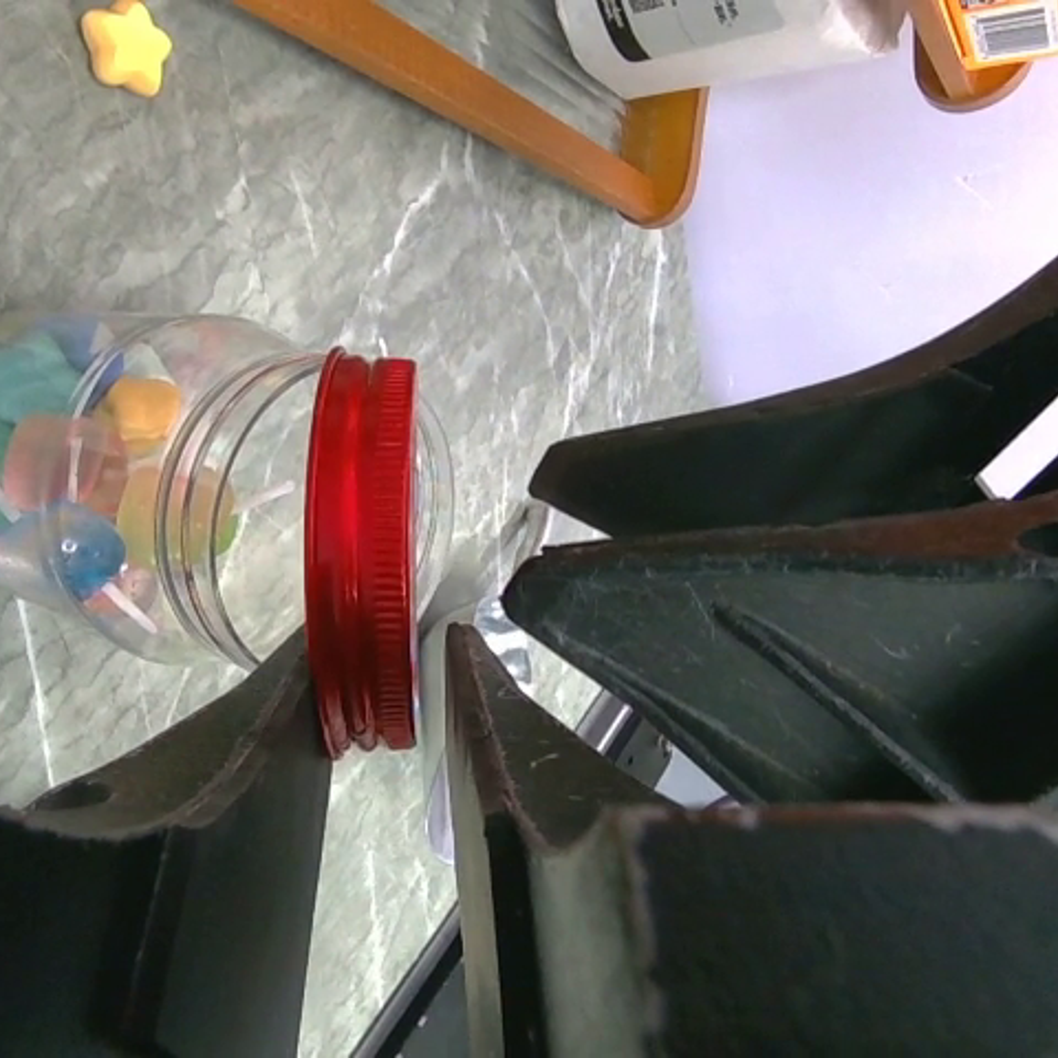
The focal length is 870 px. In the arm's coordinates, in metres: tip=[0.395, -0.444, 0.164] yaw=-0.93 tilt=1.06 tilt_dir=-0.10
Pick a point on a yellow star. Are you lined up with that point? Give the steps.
Yellow star: at (126, 45)
Where the gripper would land, going straight down: (173, 578)
Error right in the picture ≈ 0.030 m (measured in the arm's xy plane; from this camera angle, the point appears left of the landing spot)
Error up in the picture ≈ 0.130 m
Picture right, in the arm's axes = (cos(yaw), sin(yaw)) = (cos(-0.93), sin(-0.93)) = (0.598, -0.802)
Picture up, in the arm's axes = (-sin(yaw), cos(yaw)) = (0.802, 0.598)
Move = error right * picture right + error up * picture up = 0.030 * (0.598, -0.802) + 0.130 * (0.802, 0.598) = (0.122, 0.054) m
New position = tip + move = (0.395, -0.444) + (0.122, 0.054) = (0.517, -0.390) m
Length of the move = sqrt(0.122^2 + 0.054^2) = 0.133 m
Lined up (within 0.02 m)? 0.133 >= 0.02, so no
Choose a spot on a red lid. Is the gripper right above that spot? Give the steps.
Red lid: at (362, 607)
Where the gripper would land, going straight down: (173, 578)
Error right in the picture ≈ -0.027 m (measured in the arm's xy plane; from this camera angle, the point appears right of the landing spot)
Error up in the picture ≈ 0.015 m (measured in the arm's xy plane; from this camera angle, the point appears below the landing spot)
Picture right, in the arm's axes = (cos(yaw), sin(yaw)) = (cos(-0.93), sin(-0.93)) = (0.598, -0.802)
Picture up, in the arm's axes = (-sin(yaw), cos(yaw)) = (0.802, 0.598)
Move = error right * picture right + error up * picture up = -0.027 * (0.598, -0.802) + 0.015 * (0.802, 0.598) = (-0.004, 0.031) m
New position = tip + move = (0.395, -0.444) + (-0.004, 0.031) = (0.391, -0.413) m
Length of the move = sqrt((-0.004)^2 + 0.031^2) = 0.031 m
Lined up (within 0.02 m)? 0.031 >= 0.02, so no
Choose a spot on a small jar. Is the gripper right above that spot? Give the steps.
Small jar: at (106, 461)
Where the gripper would land, going straight down: (173, 578)
Error right in the picture ≈ -0.008 m
Error up in the picture ≈ 0.026 m
Picture right, in the arm's axes = (cos(yaw), sin(yaw)) = (cos(-0.93), sin(-0.93)) = (0.598, -0.802)
Picture up, in the arm's axes = (-sin(yaw), cos(yaw)) = (0.802, 0.598)
Move = error right * picture right + error up * picture up = -0.008 * (0.598, -0.802) + 0.026 * (0.802, 0.598) = (0.016, 0.022) m
New position = tip + move = (0.395, -0.444) + (0.016, 0.022) = (0.411, -0.422) m
Length of the move = sqrt(0.016^2 + 0.022^2) = 0.027 m
Lined up (within 0.02 m)? 0.027 >= 0.02, so no
